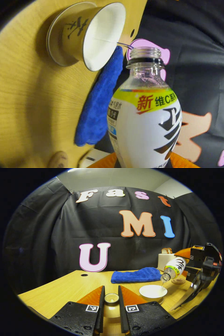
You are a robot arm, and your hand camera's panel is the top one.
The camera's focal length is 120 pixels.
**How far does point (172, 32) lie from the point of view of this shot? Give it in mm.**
700 millimetres

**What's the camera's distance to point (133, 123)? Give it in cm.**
6.0 centimetres

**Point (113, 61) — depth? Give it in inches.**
13.3 inches

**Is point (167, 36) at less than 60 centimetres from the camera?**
no

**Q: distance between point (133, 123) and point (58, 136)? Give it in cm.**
21.8 centimetres

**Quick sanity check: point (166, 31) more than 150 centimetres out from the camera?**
no

